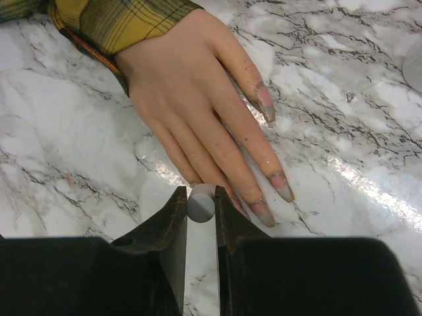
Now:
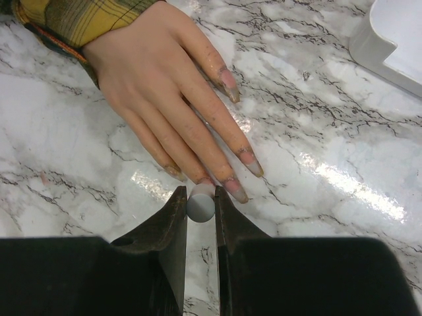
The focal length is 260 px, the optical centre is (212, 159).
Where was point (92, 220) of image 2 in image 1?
[114, 227]
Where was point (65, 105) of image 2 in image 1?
[94, 109]
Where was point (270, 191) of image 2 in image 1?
[300, 218]
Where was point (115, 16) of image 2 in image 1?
[150, 24]
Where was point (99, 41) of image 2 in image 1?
[132, 50]
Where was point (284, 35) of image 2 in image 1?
[329, 51]
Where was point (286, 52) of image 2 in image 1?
[330, 69]
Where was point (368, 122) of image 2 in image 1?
[417, 153]
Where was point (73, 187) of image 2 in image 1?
[97, 193]
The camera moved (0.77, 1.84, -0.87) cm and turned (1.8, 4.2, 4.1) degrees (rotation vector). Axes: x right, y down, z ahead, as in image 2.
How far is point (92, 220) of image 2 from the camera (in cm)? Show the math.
Match in image 1: (114, 227)
Lens distortion: small
With the camera's turn undone = (114, 227) rotated by (-1.8, -4.2, -4.1) degrees = (96, 246)
Disparity in y = 246 - 220 = 26 px
Pixels from centre = 246 - 159 = 87 px
Depth = (focal length · move down - pixels from centre · move ahead) / disparity = (260 · 1.84 - 87 · (-0.87)) / 26 = (478.4 - (-75.69)) / 26 = 554.09 / 26 = 21.3 cm
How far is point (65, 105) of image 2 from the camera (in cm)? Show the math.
Match in image 1: (94, 109)
Lens distortion: small
With the camera's turn undone = (94, 109) rotated by (-1.8, -4.2, -4.1) degrees = (68, 125)
Disparity in y = 125 - 105 = 20 px
Pixels from centre = 125 - 159 = -34 px
Depth = (focal length · move down - pixels from centre · move ahead) / disparity = (260 · 1.84 - (-34) · (-0.87)) / 20 = (478.4 - 29.58) / 20 = 448.82 / 20 = 22.4 cm
